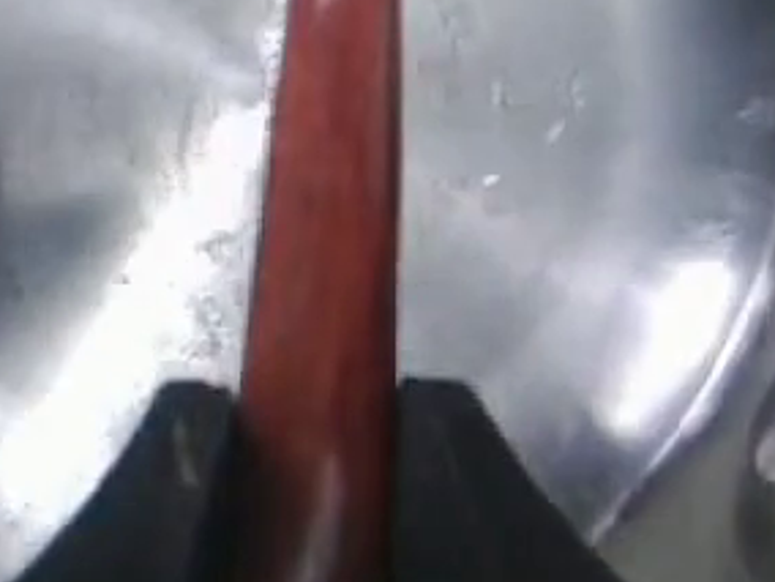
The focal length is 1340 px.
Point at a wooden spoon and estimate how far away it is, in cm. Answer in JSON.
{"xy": [320, 340], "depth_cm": 10.7}
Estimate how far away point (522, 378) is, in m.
0.25
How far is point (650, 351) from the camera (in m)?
0.26
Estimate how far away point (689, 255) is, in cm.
25.7
